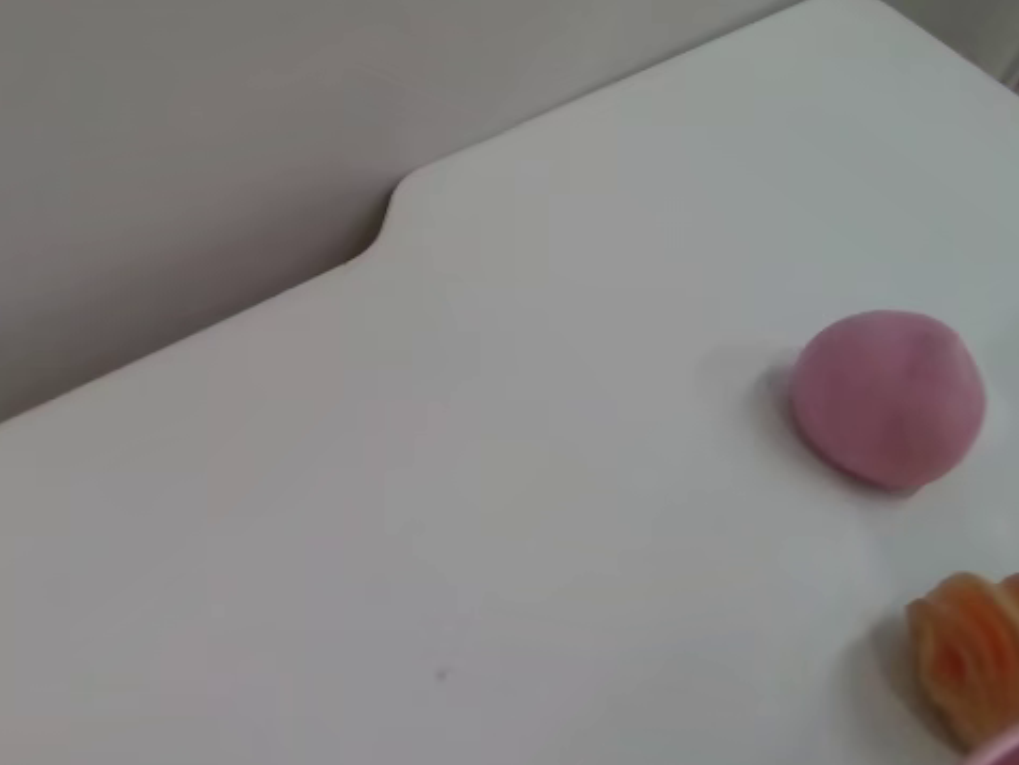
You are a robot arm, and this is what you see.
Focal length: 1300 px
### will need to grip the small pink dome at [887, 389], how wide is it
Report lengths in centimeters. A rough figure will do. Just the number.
7

